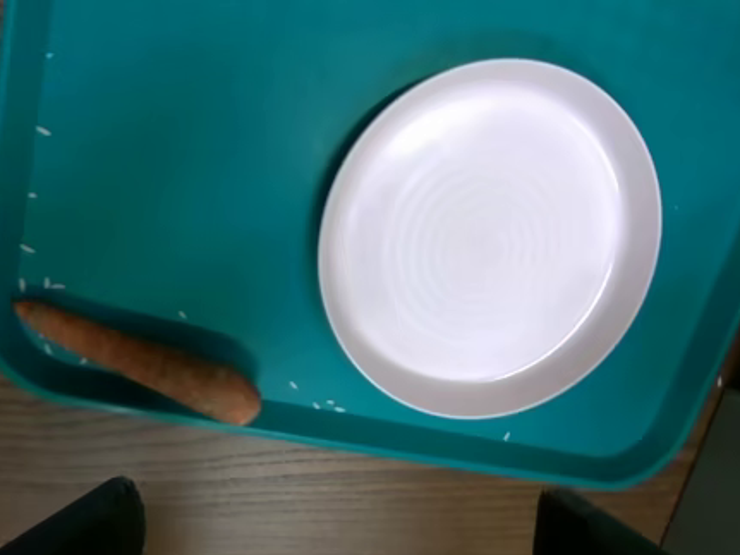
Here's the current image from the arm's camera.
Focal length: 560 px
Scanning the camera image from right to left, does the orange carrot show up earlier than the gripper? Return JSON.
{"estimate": "no"}
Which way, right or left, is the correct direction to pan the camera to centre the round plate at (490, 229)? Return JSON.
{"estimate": "right"}
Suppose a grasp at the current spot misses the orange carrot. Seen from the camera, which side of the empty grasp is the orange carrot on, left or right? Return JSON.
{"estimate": "left"}
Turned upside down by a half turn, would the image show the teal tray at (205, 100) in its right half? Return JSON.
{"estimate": "yes"}
